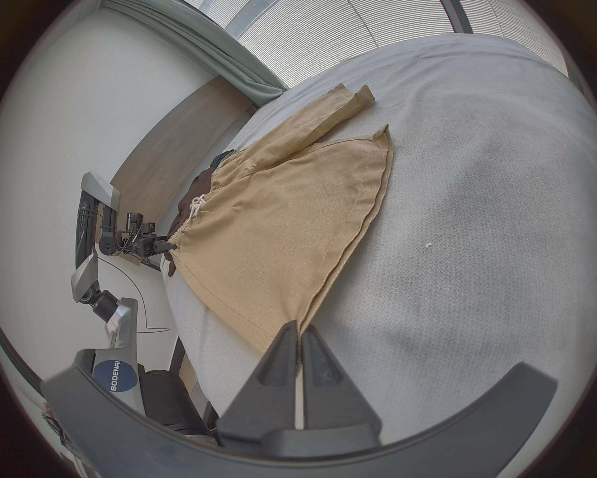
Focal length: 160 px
Please report the distance between the lens and the spot at column 322, row 194. 16.1cm
Camera distance of the spot at column 357, row 171? 14.5cm
Given the spot at column 245, row 200 and the spot at column 229, row 372, return the one farther from the camera. the spot at column 245, row 200
Tell which is farther away: the spot at column 352, row 259 or the spot at column 218, row 173. the spot at column 218, row 173
